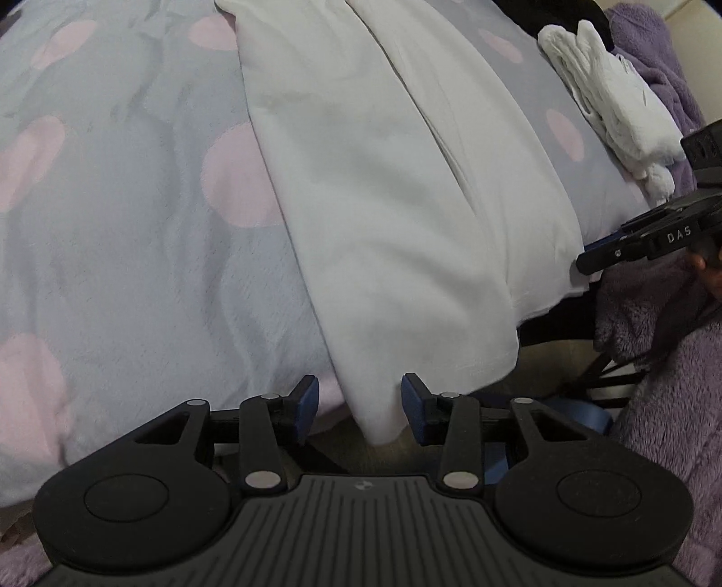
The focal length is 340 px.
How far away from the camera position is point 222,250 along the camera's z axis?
157mm

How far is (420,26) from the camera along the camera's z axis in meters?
0.253

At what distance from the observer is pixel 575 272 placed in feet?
0.822

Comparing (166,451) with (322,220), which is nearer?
(166,451)

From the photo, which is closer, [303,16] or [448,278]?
[448,278]

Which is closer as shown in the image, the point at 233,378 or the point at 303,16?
the point at 233,378

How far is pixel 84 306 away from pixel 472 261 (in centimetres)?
21.6

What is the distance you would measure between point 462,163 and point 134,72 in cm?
25.0

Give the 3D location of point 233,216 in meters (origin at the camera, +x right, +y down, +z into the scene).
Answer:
(-0.066, -0.044, 0.162)

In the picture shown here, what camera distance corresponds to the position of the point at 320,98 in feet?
0.637

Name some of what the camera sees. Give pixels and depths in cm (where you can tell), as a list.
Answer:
- crumpled white cloth [608,108]: 29.7 cm
- white garment [384,190]: 18.5 cm
- fuzzy purple fabric [667,406]

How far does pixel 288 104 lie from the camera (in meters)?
0.185

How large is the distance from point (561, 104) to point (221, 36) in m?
0.394

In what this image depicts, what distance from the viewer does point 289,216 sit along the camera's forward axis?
6.58 inches

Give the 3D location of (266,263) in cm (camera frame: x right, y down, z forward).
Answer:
(-4.7, -1.9, 16.2)

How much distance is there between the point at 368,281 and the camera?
17.3 centimetres

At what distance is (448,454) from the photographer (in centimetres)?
7.3
